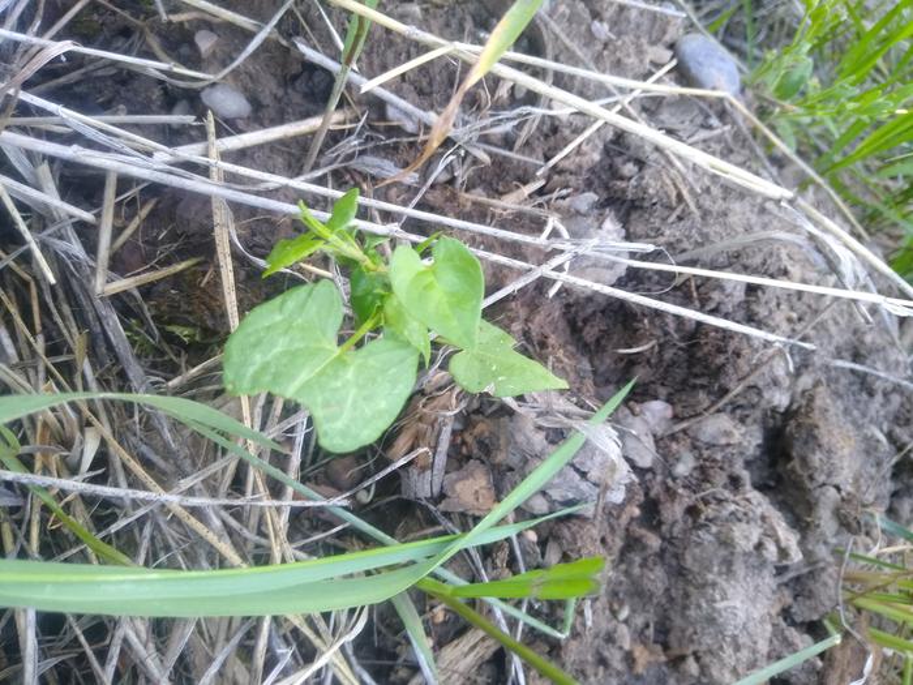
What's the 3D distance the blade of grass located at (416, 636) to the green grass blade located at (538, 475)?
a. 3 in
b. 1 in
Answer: a
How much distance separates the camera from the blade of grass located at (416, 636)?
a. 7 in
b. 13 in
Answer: b
